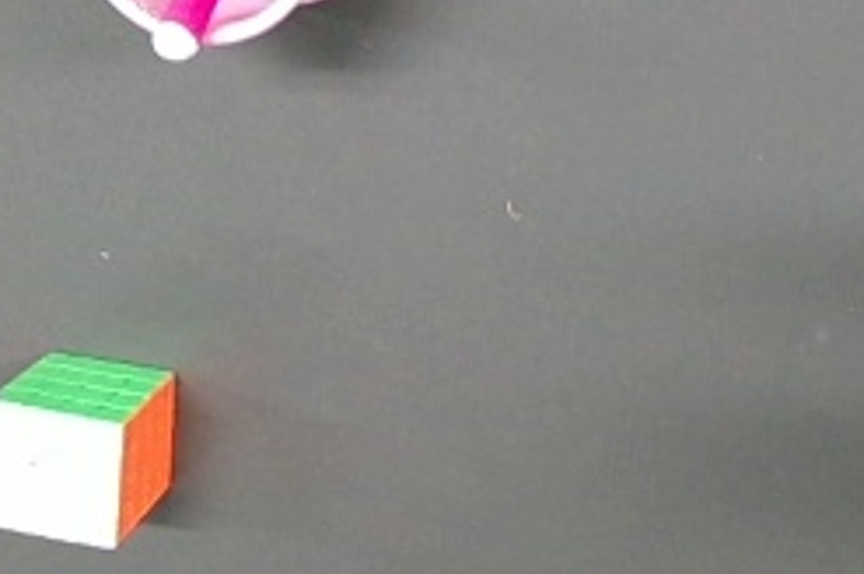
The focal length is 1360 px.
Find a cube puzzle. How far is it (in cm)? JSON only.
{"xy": [82, 425], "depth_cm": 56.6}
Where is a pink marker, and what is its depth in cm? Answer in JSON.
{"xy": [183, 26], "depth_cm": 46.3}
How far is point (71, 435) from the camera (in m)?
0.567
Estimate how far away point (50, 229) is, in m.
0.607
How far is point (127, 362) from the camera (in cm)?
62.2
